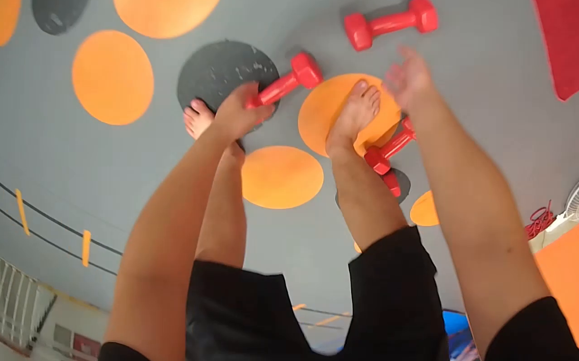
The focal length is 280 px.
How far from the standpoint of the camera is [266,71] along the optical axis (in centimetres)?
66.5

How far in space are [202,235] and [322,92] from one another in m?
0.458

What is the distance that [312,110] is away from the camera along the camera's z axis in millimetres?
741

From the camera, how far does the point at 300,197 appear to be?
0.977 meters

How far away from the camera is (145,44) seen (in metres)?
0.600

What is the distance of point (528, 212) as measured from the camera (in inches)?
45.26

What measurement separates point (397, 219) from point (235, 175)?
398 mm

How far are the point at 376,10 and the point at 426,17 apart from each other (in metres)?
0.124

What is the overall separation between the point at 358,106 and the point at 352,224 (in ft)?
1.072

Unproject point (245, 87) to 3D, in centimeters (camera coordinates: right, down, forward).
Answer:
(-8.6, -16.8, 48.4)

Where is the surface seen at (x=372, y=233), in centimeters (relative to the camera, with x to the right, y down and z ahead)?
(16.0, 10.4, 51.7)

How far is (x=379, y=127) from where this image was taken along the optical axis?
0.830 m

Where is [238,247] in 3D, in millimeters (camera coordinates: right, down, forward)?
(-112, 141, 579)

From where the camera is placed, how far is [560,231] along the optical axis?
1.232 metres

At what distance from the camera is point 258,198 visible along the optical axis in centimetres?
98.3

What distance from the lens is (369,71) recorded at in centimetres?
64.6
